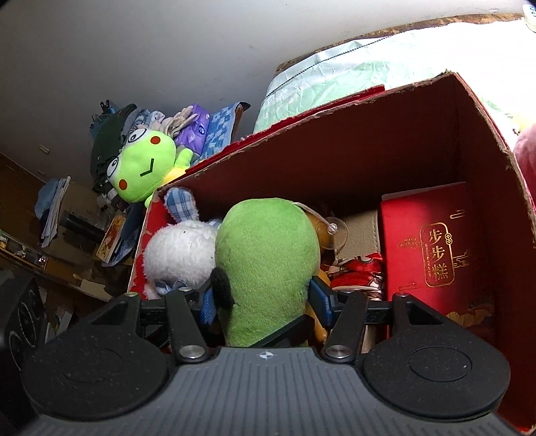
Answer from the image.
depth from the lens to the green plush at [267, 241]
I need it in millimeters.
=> ~128 mm
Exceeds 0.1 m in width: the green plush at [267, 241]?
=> nope
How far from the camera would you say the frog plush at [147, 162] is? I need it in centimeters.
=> ~38.9 cm
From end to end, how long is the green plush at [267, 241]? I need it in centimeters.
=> ~7.3 cm
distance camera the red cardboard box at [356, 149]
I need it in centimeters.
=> ~17.0 cm
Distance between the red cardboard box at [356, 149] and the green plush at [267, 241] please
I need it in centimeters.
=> ~9.9 cm
